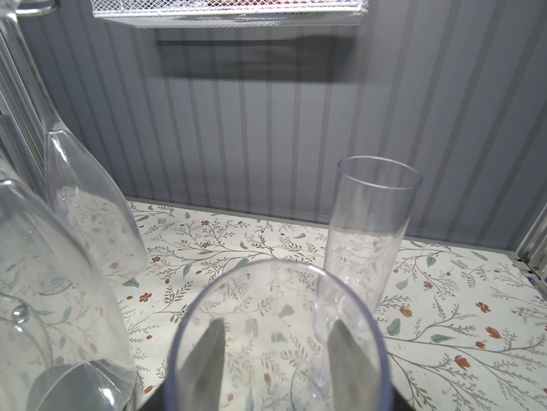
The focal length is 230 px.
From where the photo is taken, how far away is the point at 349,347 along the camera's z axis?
0.250 ft

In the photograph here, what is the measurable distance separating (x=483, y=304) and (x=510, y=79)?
0.326m

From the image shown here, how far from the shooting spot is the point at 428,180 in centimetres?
44.5

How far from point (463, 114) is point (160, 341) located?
1.864ft

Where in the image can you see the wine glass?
(282, 291)

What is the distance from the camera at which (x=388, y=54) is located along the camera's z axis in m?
0.369

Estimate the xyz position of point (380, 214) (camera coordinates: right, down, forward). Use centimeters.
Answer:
(5.9, 0.5, 12.4)

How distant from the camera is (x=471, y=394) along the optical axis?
24.9cm

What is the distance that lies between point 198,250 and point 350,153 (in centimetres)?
34.9

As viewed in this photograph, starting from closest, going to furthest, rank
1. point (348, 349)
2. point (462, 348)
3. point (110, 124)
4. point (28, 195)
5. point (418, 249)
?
point (348, 349) < point (28, 195) < point (462, 348) < point (418, 249) < point (110, 124)

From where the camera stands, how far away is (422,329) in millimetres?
311

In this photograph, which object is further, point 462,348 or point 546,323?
point 546,323

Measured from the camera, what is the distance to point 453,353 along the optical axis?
0.284 meters

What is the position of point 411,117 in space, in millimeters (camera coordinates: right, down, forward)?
(247, -147, 403)

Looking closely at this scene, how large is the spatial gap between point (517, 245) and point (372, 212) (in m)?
0.561

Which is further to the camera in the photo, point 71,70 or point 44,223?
point 71,70

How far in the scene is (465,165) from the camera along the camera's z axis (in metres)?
0.416

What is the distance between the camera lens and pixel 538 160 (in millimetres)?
383
